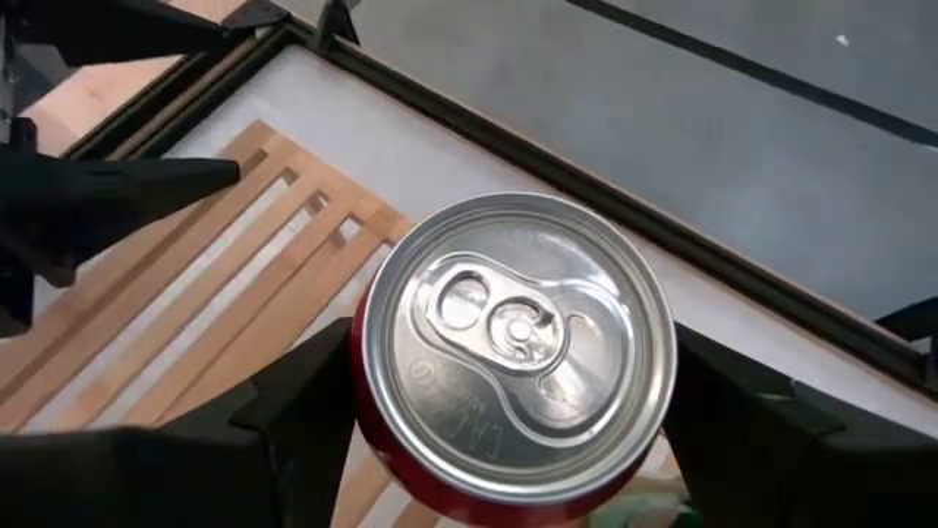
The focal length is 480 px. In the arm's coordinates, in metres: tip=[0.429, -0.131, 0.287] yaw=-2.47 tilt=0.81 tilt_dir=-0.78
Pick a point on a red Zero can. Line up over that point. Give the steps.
Red Zero can: at (516, 351)
Spot straight below the gripper: (514, 347)
Gap right in the picture ≈ 0.000 m
Gap up in the picture ≈ -0.008 m
Picture right, in the arm's axes = (cos(yaw), sin(yaw)) = (cos(-2.47), sin(-2.47)) = (-0.783, -0.622)
Picture up, in the arm's axes = (-sin(yaw), cos(yaw)) = (0.622, -0.783)
Move = gap right × picture right + gap up × picture up = 0.000 × (-0.783, -0.622) + (-0.008) × (0.622, -0.783) = (-0.005, 0.006) m
Goal = tip + move = (0.429, -0.131) + (-0.005, 0.006) = (0.424, -0.125) m
Length of the move = √((-0.005)² + 0.006²) = 0.008 m
Already lined up (within 0.02 m)? 0.008 < 0.02, so yes
